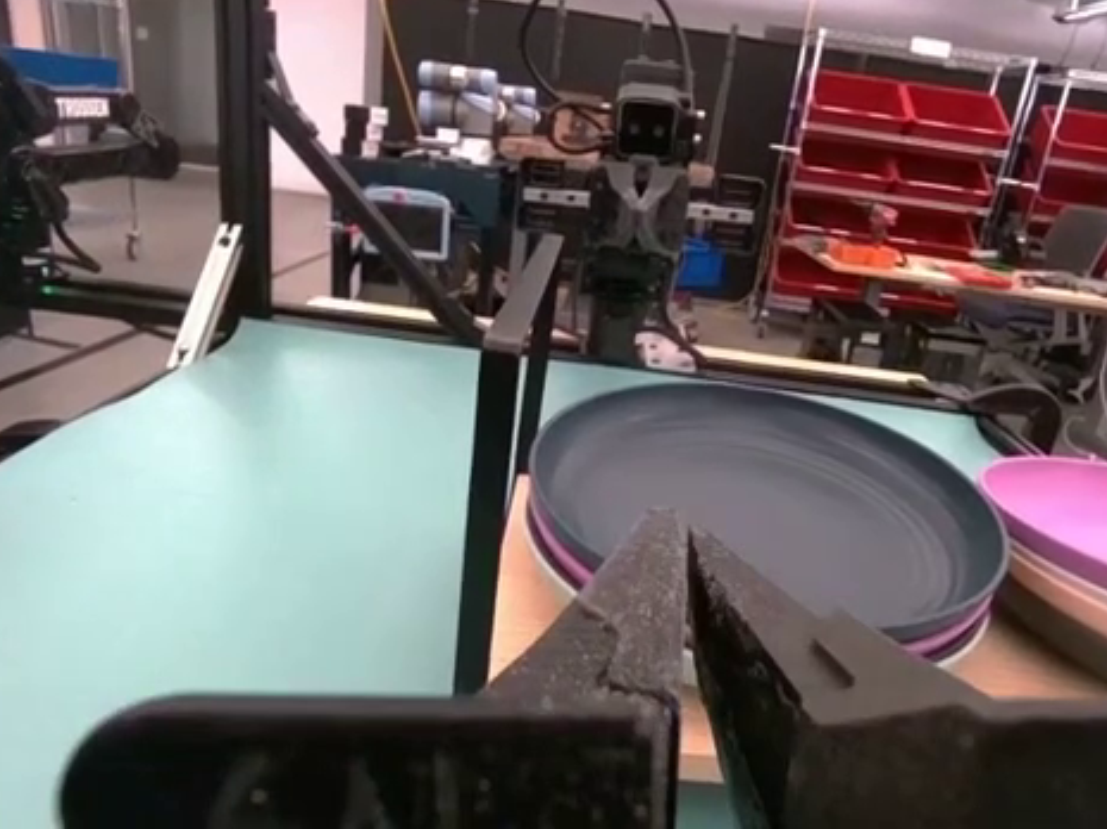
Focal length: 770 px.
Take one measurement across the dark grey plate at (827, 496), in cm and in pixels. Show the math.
True size ≈ 19.1 cm
Opposite edges: (536, 445), (1004, 554)
Size in the image = √((1004 − 536)² + (554 − 445)²) = 481 px
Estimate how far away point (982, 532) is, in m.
0.312
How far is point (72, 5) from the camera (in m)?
3.514
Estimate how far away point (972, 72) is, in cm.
386.8
